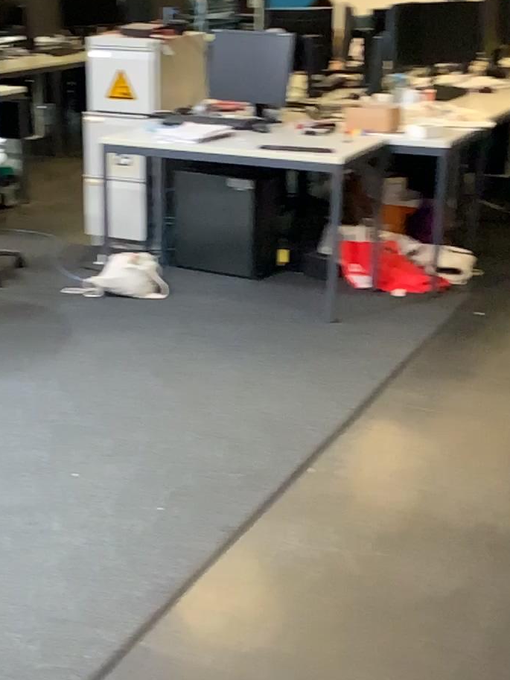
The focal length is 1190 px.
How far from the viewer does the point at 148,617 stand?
9.52 feet

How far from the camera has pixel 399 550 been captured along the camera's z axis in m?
3.27

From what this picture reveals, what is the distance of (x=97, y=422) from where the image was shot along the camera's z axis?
4.07 meters

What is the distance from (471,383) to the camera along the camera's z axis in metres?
4.49

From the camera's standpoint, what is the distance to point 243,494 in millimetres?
3560

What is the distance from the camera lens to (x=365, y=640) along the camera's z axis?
112 inches

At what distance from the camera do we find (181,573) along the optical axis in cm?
311

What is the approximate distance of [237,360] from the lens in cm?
468
